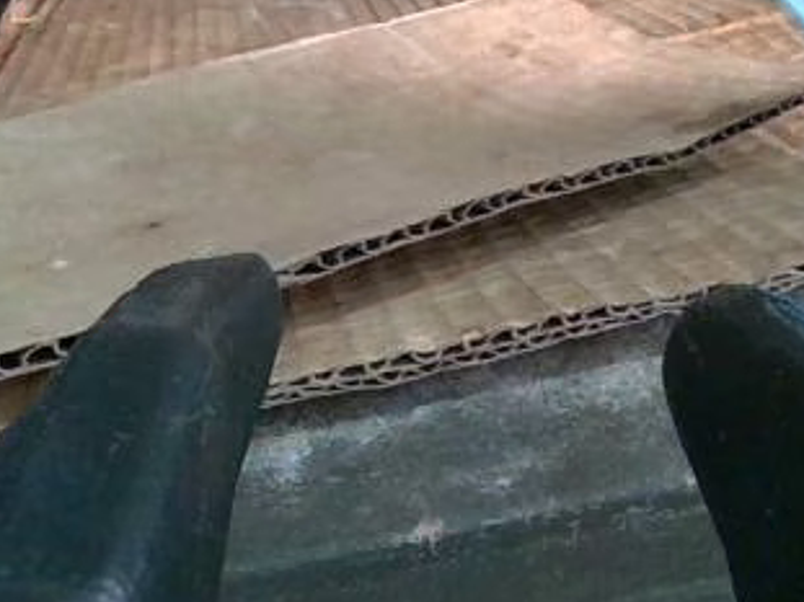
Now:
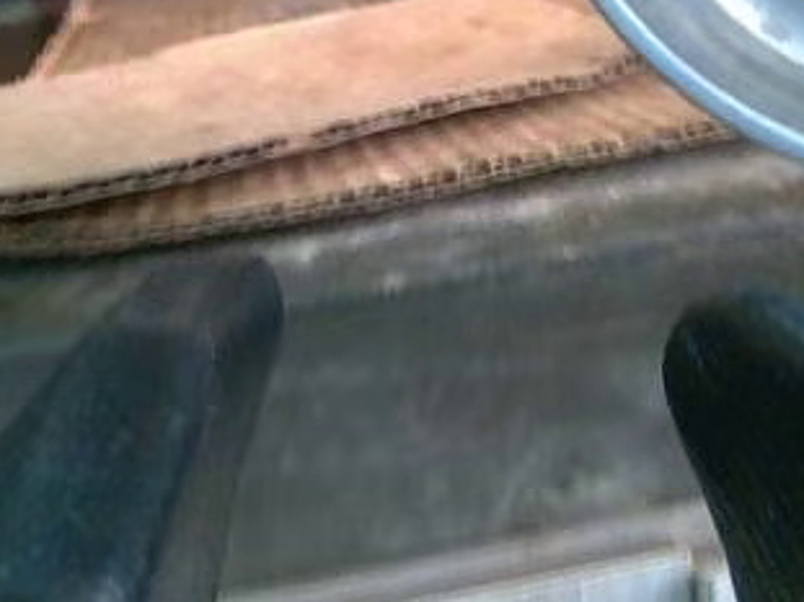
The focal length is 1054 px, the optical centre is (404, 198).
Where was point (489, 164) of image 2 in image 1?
[561, 314]
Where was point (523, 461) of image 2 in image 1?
out of view
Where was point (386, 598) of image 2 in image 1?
out of view
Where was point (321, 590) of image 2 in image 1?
out of view
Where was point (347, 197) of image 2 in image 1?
[354, 368]
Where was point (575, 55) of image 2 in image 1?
[649, 109]
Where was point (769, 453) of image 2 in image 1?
on the gripper
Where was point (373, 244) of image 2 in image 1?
[390, 445]
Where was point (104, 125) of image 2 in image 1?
[13, 215]
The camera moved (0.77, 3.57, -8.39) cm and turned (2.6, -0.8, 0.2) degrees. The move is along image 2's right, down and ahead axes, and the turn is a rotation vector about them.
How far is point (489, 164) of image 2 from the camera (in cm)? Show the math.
Same point in image 1: (561, 314)
Lens distortion: small
With the camera's turn undone = (561, 314) rotated by (-2.6, 0.8, -0.2) degrees = (578, 362)
Parallax in y = 362 - 164 = 198 px
Pixels from centre = 362 - 198 = 164 px
Depth = (focal length × move down - pixels from centre × move ahead) / parallax = (1054 × 3.57 - 164 × (-8.39)) / 198 = (3762.78 - (-1375.96)) / 198 = 5138.74 / 198 = 26.0 cm
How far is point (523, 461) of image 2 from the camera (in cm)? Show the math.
Same point in image 1: out of view, so can't triangulate
Depth by eye ≈ 25.4 cm
